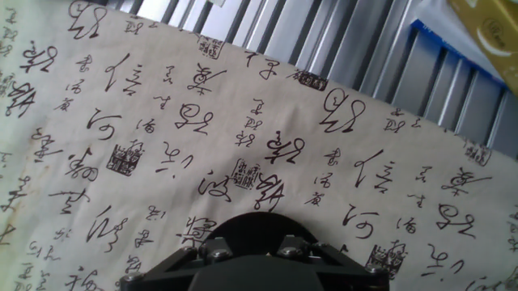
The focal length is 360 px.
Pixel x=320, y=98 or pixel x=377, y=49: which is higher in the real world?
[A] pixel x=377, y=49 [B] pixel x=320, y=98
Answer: [B]
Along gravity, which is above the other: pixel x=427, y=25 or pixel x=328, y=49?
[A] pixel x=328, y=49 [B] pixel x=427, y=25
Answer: [B]
